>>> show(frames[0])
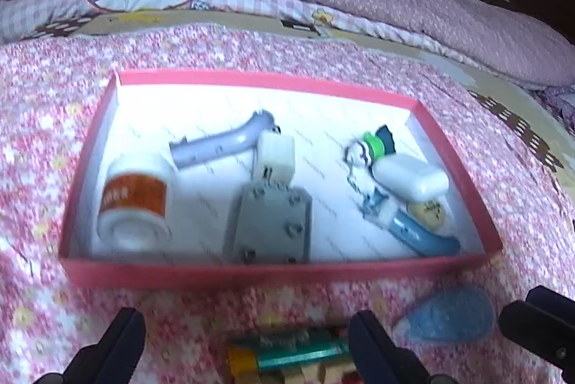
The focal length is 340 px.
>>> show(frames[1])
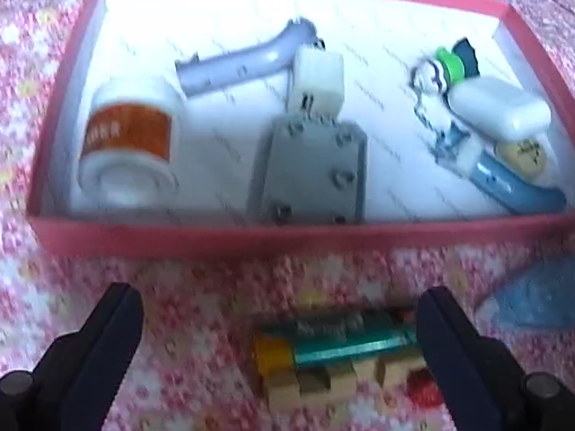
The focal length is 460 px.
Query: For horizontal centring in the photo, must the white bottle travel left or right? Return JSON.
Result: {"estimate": "left"}
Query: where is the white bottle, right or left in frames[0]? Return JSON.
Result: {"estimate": "right"}
